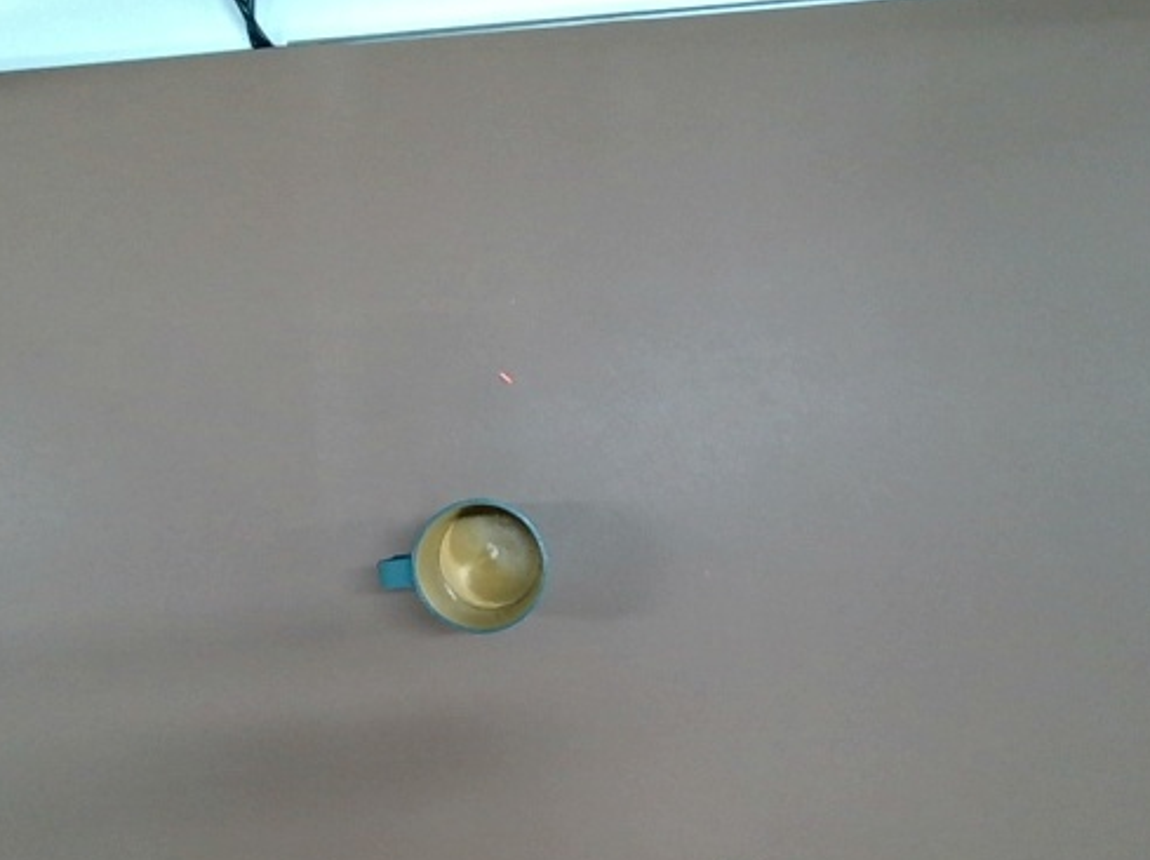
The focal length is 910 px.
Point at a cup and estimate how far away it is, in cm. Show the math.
Pixel: (476, 565)
Edge pixels: (428, 521), (516, 622)
Apparent size = √((516 - 428)² + (622 - 521)²) = 134 px
Actual size ≈ 8.9 cm
Depth = focal length · actual size / apparent size = 910 · 8.9 / 134 = 60.4 cm
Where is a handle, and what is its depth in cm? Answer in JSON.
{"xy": [398, 576], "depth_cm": 63.1}
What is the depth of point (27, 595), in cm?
65.6
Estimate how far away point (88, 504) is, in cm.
65.1
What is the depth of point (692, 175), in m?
0.625
